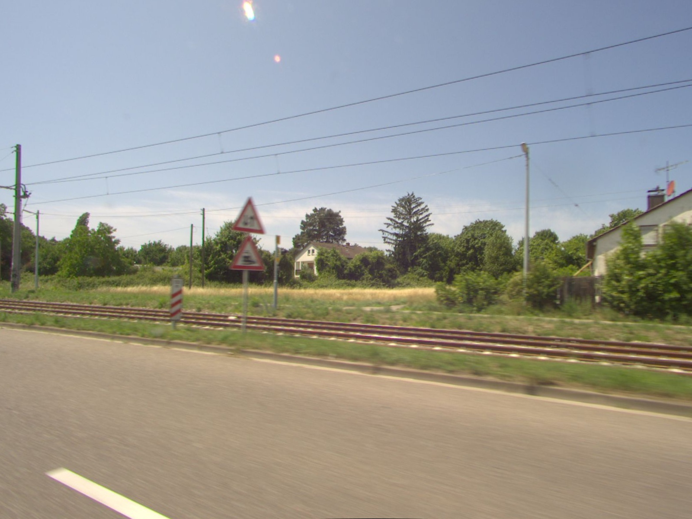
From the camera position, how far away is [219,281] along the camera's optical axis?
203 ft

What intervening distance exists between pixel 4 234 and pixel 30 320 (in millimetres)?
76994

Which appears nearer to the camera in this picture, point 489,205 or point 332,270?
point 489,205

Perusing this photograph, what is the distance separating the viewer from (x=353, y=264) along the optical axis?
251 ft

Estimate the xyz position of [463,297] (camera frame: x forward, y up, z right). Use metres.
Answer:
(21.53, -1.87, 6.09)

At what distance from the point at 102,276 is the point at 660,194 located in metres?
55.1

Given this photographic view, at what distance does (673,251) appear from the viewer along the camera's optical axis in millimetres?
17228

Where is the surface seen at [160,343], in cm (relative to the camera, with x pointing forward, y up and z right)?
(936, -173, -398)

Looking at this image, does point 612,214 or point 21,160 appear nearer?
point 21,160

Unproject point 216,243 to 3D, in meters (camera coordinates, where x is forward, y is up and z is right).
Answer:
(67.12, 2.30, -19.86)

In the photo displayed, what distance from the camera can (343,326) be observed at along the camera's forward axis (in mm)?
15987

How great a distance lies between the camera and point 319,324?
16588 millimetres

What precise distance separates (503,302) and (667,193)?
14.0 metres

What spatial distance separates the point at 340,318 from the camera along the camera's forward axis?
56.1 ft

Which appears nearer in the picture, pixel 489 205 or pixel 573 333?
pixel 573 333

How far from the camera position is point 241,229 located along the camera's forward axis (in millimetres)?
8979

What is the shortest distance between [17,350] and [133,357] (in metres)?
2.78

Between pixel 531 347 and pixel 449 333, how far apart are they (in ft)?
10.4

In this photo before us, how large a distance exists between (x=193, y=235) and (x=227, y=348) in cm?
3544

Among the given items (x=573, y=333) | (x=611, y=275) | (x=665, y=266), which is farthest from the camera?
(x=611, y=275)

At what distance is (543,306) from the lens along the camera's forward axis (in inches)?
798

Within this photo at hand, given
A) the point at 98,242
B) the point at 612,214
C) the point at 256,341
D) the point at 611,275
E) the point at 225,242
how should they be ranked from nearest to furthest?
the point at 256,341, the point at 611,275, the point at 98,242, the point at 225,242, the point at 612,214

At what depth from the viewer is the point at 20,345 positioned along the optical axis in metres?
9.29
